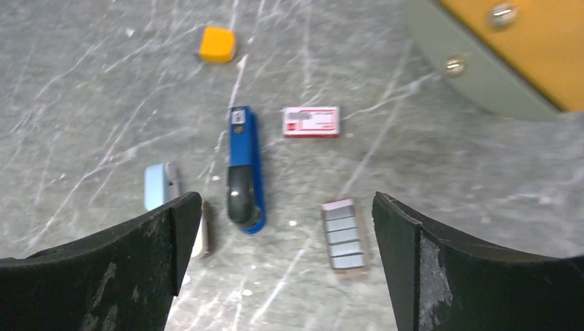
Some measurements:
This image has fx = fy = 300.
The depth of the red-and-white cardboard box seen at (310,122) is 371 millimeters.
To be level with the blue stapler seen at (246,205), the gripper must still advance 84 millimeters.
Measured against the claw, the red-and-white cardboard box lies right.
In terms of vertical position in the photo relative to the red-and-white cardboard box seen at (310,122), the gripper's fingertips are further down.
